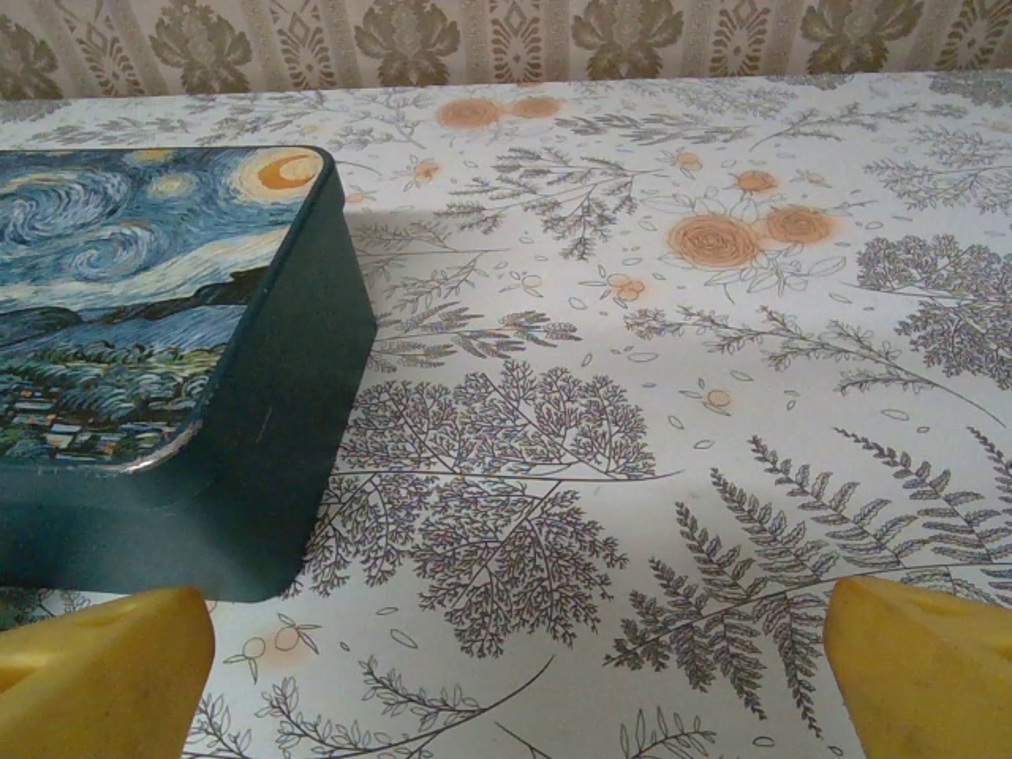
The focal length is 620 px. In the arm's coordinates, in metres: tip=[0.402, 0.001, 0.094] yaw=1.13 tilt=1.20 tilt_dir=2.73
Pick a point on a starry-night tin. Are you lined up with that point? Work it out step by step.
Starry-night tin: at (187, 324)
Where the gripper would land if lowered vertically: (536, 746)
Offset right in the picture ≈ -0.080 m
Offset up in the picture ≈ 0.075 m
Picture right, in the arm's axes = (cos(yaw), sin(yaw)) = (cos(1.13), sin(1.13)) = (0.427, 0.904)
Picture up, in the arm's axes = (-sin(yaw), cos(yaw)) = (-0.904, 0.427)
Move = offset right × picture right + offset up × picture up = -0.080 × (0.427, 0.904) + 0.075 × (-0.904, 0.427) = (-0.102, -0.040) m
New position = tip + move = (0.402, 0.001) + (-0.102, -0.040) = (0.300, -0.039) m
Distance to move = √((-0.102)² + (-0.040)²) = 0.110 m
Lined up (within 0.02 m)? 0.110 ≥ 0.02, so no
